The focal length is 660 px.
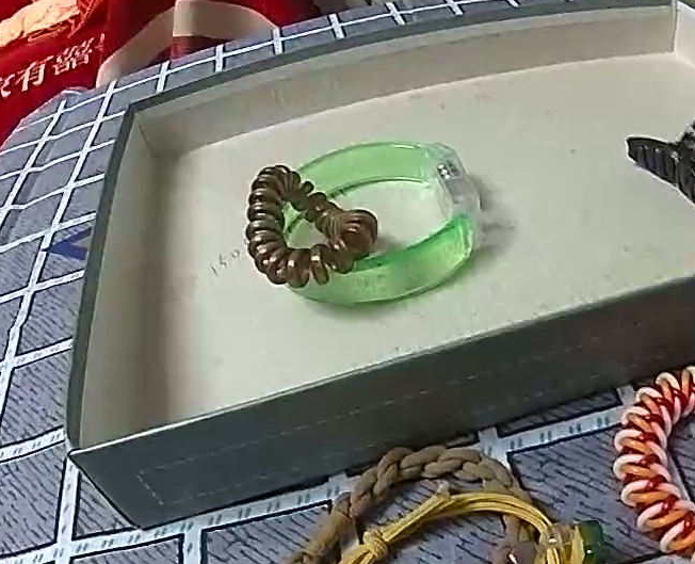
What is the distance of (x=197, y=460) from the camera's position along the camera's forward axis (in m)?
0.143

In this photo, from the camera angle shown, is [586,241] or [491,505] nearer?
[491,505]

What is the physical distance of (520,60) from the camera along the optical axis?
316 mm

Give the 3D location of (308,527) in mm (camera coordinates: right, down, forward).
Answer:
(-10, 58, 149)

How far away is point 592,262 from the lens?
0.644ft

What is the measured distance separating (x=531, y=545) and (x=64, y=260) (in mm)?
225

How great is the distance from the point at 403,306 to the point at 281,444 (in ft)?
0.218

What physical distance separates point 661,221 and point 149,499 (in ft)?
0.595

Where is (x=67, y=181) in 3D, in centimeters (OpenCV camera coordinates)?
(-15.0, -5.9, 33.1)

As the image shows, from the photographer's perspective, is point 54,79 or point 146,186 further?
point 54,79

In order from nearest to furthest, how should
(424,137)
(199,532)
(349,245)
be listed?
(199,532), (349,245), (424,137)

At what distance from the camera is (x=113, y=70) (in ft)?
2.772

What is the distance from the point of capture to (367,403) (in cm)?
14.2

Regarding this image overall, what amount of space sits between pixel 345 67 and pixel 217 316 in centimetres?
15.4

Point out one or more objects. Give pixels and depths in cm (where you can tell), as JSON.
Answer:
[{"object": "grey tray", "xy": [519, 372], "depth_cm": 14.6}, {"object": "green bangle", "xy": [402, 271]}, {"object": "brown coil tie", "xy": [295, 228]}]

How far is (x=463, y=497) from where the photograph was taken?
139 mm

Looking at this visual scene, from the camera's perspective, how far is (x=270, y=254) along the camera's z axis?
19.0cm

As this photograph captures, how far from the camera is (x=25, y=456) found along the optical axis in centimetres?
18.8
